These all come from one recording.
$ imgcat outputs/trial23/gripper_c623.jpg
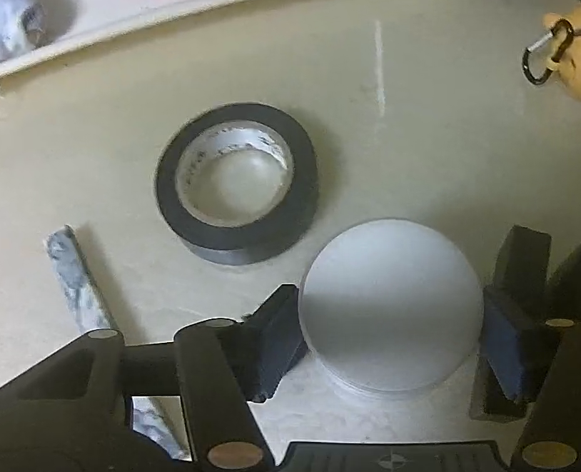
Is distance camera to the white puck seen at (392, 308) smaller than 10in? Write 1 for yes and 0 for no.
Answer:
1
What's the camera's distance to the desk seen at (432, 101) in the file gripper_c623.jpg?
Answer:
about 9.7in
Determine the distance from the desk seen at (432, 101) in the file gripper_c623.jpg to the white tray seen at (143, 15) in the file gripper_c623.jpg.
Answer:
about 6.6in
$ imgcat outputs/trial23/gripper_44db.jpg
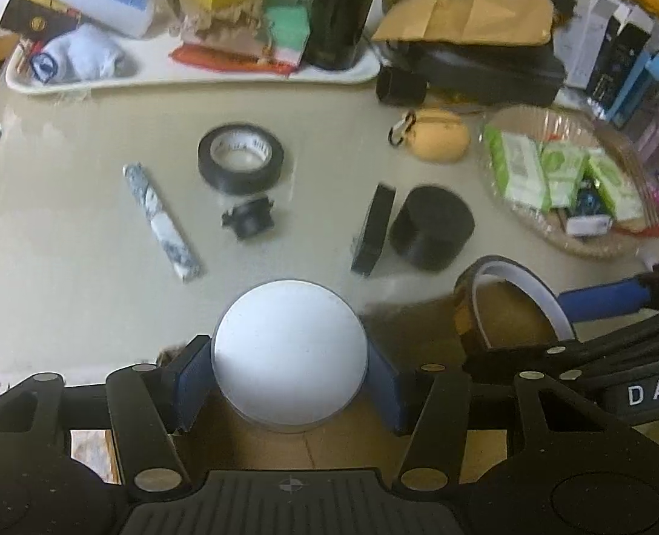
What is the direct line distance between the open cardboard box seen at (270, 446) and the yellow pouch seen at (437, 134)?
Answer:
about 12.2in
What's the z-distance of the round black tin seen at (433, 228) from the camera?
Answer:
about 12.3in
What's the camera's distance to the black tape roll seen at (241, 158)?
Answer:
about 14.9in
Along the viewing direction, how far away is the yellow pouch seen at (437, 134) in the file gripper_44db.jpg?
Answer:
about 16.0in
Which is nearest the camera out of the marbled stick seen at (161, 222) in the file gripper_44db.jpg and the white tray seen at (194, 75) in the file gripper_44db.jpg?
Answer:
the marbled stick
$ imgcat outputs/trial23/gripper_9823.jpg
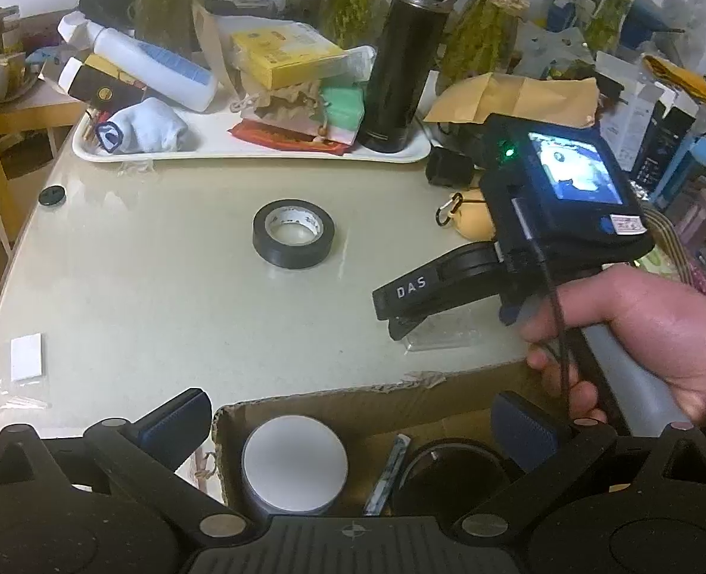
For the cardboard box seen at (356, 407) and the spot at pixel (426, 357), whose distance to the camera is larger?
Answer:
the spot at pixel (426, 357)
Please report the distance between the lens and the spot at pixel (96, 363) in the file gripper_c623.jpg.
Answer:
about 3.6in
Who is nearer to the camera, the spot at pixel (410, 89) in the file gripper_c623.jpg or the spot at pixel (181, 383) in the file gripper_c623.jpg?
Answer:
the spot at pixel (181, 383) in the file gripper_c623.jpg
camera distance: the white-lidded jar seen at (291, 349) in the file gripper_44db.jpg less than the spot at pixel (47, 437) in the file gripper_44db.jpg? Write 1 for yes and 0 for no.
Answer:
0
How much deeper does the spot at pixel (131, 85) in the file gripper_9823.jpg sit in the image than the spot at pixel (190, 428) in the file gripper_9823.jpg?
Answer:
about 12.5in
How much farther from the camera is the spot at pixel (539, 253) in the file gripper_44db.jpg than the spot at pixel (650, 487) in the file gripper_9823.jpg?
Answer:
13.5in
